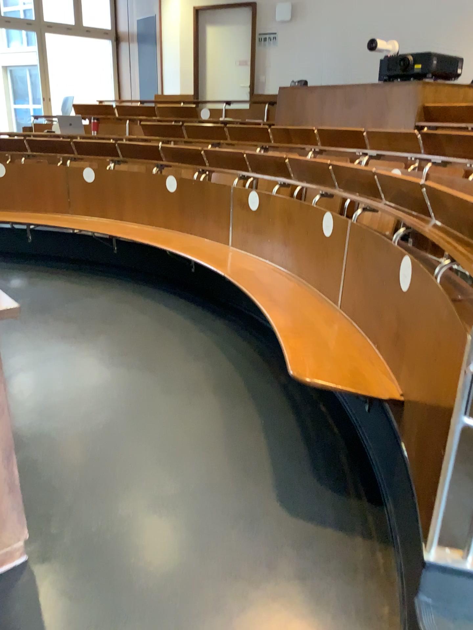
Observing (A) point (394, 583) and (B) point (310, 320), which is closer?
(A) point (394, 583)

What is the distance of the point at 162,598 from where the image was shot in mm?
1728

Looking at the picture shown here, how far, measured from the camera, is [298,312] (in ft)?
9.82

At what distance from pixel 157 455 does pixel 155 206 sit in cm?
301

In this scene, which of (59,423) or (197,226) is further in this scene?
(197,226)

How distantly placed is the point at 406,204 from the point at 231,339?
5.81ft

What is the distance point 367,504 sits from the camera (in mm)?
2195

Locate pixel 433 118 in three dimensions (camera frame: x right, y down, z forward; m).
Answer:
(1.66, -1.60, 4.40)

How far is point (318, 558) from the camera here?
6.26 ft

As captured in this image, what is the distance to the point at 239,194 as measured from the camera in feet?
13.5

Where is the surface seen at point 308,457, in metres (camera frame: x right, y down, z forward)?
(0.34, 0.71, 2.49)

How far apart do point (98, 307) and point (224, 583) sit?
3.01m

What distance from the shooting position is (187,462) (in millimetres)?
2439

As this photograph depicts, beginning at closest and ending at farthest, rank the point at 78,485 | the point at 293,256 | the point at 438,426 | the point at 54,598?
the point at 438,426 → the point at 54,598 → the point at 78,485 → the point at 293,256

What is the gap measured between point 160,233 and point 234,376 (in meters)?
1.84

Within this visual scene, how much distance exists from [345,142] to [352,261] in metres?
2.29

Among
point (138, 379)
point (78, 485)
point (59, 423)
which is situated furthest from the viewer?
point (138, 379)

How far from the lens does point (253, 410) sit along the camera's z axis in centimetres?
289

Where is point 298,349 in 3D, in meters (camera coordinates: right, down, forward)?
(0.30, 0.20, 2.50)

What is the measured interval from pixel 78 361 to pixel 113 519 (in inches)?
61.3

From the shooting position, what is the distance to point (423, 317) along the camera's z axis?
183cm

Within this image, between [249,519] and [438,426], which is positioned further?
[249,519]

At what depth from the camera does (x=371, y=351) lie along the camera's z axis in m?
2.46
